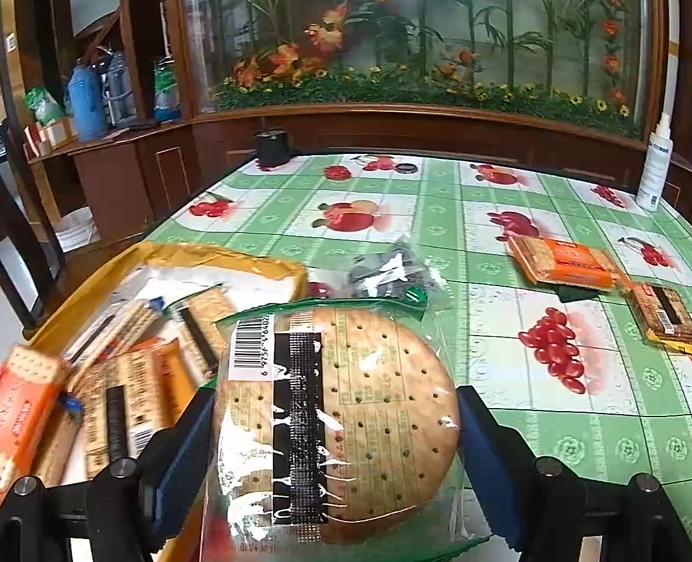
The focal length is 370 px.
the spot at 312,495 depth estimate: 84 millimetres.
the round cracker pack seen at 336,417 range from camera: 98 millimetres.
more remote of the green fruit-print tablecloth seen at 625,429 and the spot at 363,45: The spot at 363,45.
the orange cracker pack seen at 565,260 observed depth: 304 millimetres.
